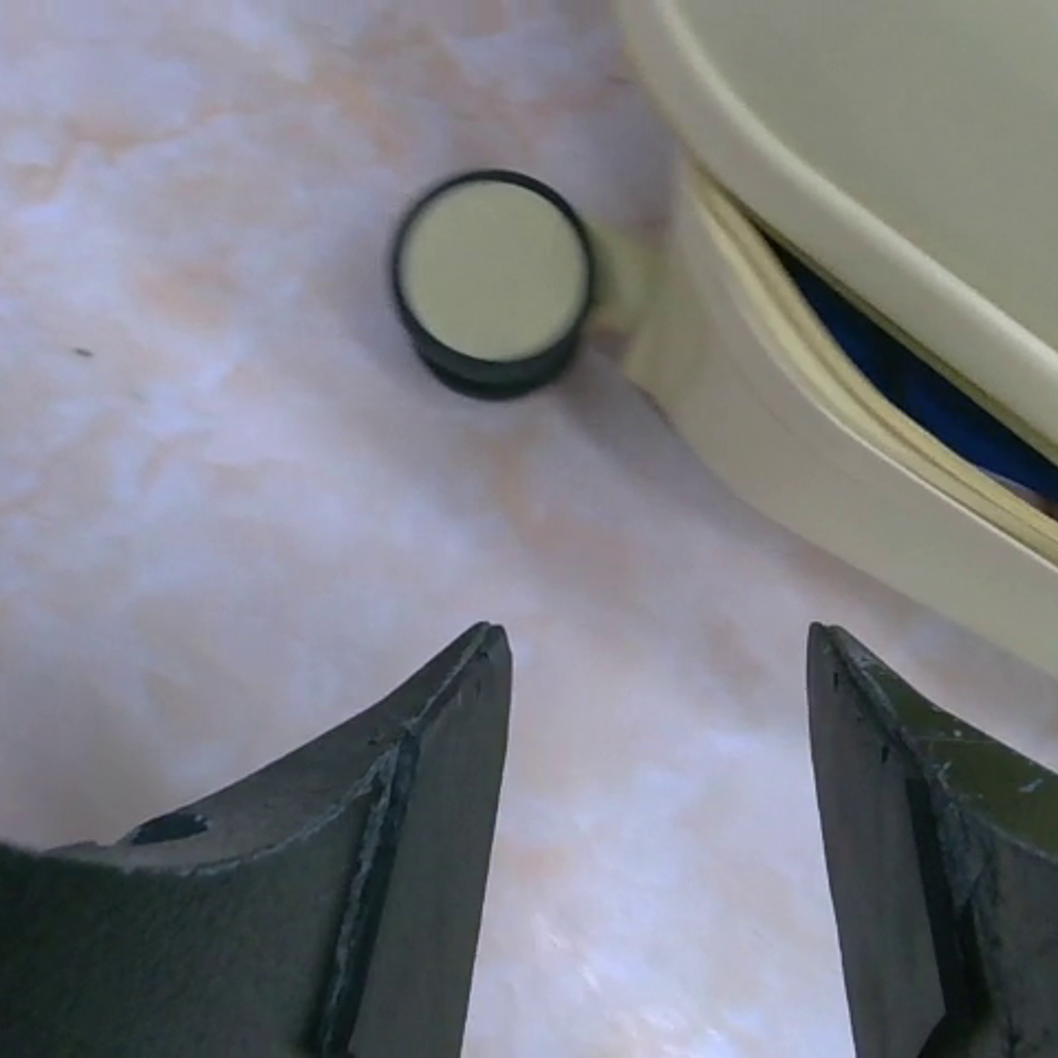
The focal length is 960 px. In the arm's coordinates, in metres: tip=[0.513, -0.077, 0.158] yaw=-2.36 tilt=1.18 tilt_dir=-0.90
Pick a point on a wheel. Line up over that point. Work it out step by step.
Wheel: pixel (488, 258)
Going straight down, the gripper lands at: (539, 729)
Error right in the image ≈ -0.025 m
Error up in the image ≈ 0.114 m
Image right, in the arm's axes = (cos(yaw), sin(yaw)) = (cos(-2.36), sin(-2.36)) = (-0.710, -0.704)
Image up, in the arm's axes = (-sin(yaw), cos(yaw)) = (0.704, -0.710)
Move = error right × image right + error up × image up = -0.025 × (-0.710, -0.704) + 0.114 × (0.704, -0.710) = (0.098, -0.063) m
Target = tip + move = (0.513, -0.077) + (0.098, -0.063) = (0.611, -0.140) m
Distance to move = √(0.098² + (-0.063)²) = 0.117 m
Lined up before moving (within 0.02 m)? 0.117 ≥ 0.02, so no
